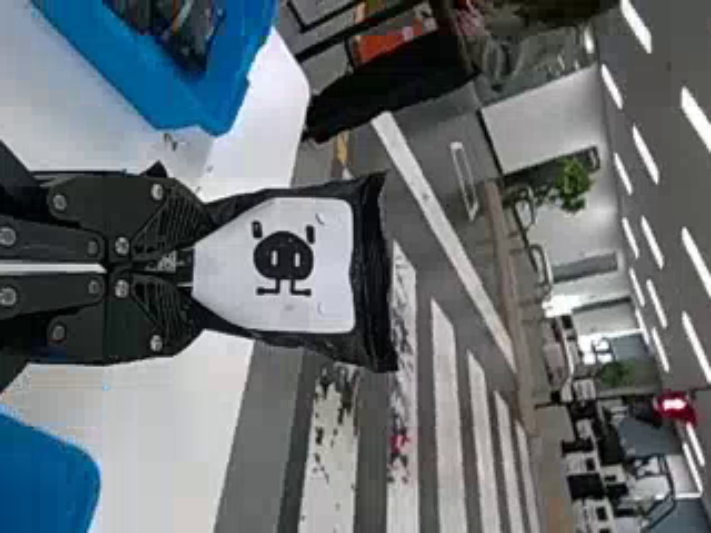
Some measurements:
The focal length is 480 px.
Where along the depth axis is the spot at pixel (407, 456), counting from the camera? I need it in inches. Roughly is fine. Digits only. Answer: 105
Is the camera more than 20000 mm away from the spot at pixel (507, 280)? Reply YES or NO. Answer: NO
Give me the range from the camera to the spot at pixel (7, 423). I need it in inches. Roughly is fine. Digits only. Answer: 10
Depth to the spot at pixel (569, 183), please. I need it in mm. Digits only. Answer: 8634
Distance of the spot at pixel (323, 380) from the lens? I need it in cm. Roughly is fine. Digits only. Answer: 209
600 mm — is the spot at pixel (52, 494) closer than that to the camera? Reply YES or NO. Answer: YES
